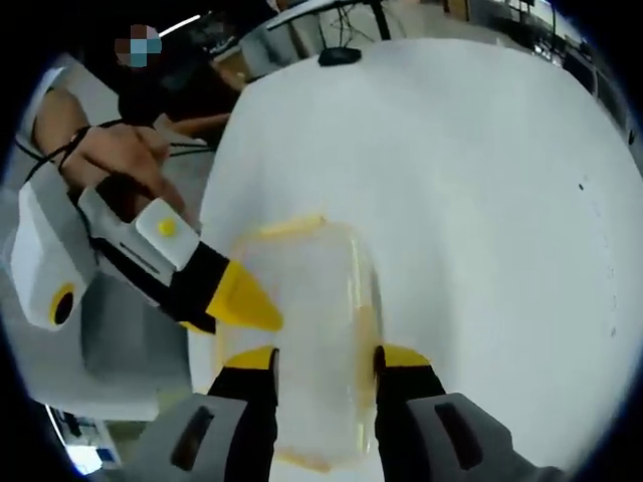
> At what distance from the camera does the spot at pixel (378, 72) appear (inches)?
~11.1 inches
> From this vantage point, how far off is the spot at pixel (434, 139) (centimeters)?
~20.7 centimeters
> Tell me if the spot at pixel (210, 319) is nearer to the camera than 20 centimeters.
yep
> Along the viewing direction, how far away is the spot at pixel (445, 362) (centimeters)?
~14.2 centimeters
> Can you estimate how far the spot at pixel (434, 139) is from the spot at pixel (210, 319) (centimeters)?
~29.9 centimeters
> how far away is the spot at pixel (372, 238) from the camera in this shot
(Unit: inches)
~7.8 inches
